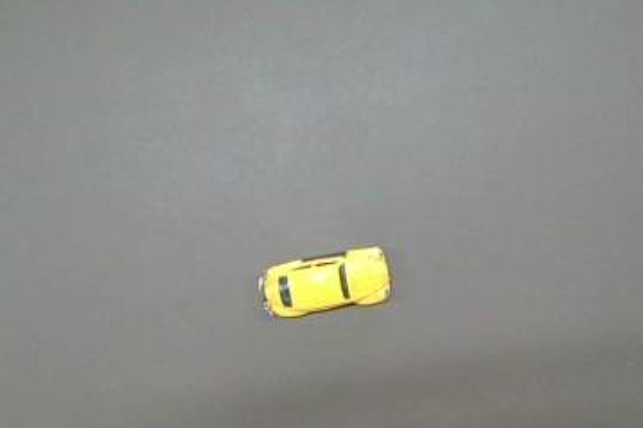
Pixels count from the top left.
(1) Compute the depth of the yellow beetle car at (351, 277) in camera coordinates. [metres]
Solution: About 0.580 metres.
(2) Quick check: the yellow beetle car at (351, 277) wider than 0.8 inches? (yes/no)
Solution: Yes.
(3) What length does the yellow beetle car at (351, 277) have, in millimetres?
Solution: About 109 millimetres.
